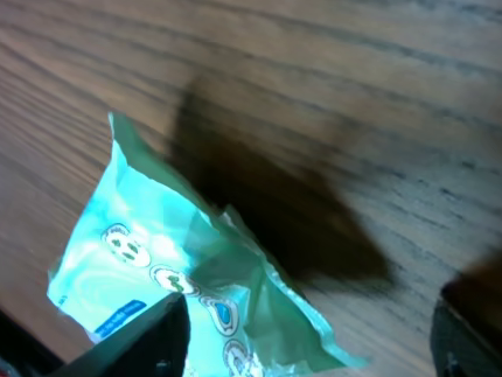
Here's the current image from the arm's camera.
> How far vertically does the teal packet at (155, 246) sit from the gripper's forward line, in the gripper's own frame?
1.6 cm up
> How far in front of the tool tip does the teal packet at (155, 246) sit along the gripper's axis, ignoring sideways offset?
~0.6 cm
> how much do we shift the wrist sideways to center the fingers on the teal packet at (155, 246)
3.8 cm left
